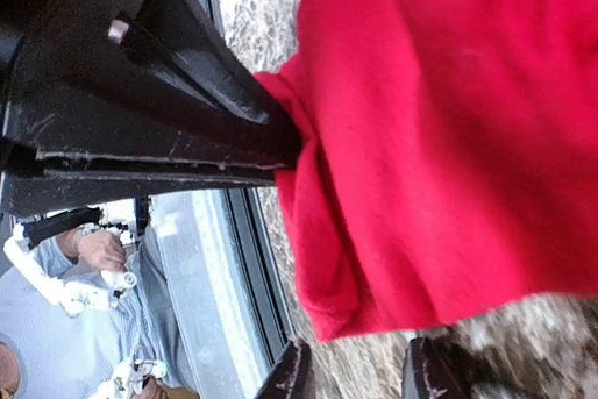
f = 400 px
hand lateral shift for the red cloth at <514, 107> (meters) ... right by 0.023
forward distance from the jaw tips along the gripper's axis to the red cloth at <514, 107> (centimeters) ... 0.7
